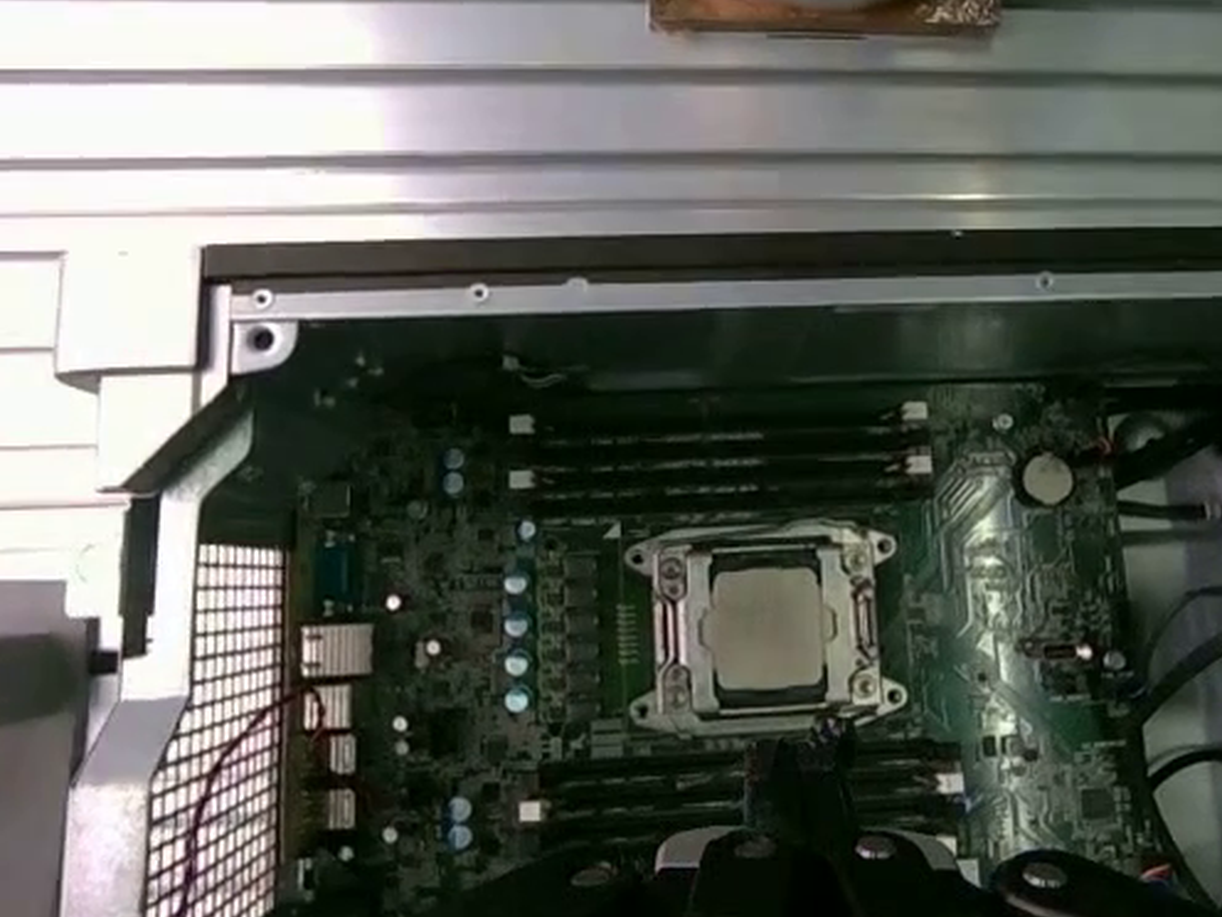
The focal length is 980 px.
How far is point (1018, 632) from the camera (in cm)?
37.8
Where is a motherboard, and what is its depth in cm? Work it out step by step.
Position in the image: (567, 595)
Endpoints: (301, 662), (1125, 611)
Size in the image = sqrt((1125 - 301)**2 + (662 - 611)**2) = 826 px
Actual size ~ 30.4 cm
Depth = focal length * actual size / size in the image = 980 * 30.4 / 826 = 36.1 cm
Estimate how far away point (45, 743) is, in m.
0.352
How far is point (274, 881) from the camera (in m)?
0.304
